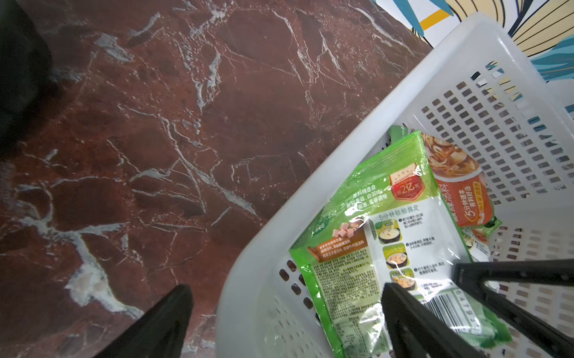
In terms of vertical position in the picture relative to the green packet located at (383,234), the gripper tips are further down.
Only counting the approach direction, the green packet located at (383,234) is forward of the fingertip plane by 6.0 centimetres.
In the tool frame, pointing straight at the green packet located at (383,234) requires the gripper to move down.
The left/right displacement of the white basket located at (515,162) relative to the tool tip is 27.7 centimetres to the right.
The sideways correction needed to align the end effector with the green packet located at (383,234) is 7.7 centimetres to the right.
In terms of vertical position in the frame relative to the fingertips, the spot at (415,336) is further down.
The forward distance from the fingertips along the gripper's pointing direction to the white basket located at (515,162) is 16.2 centimetres.
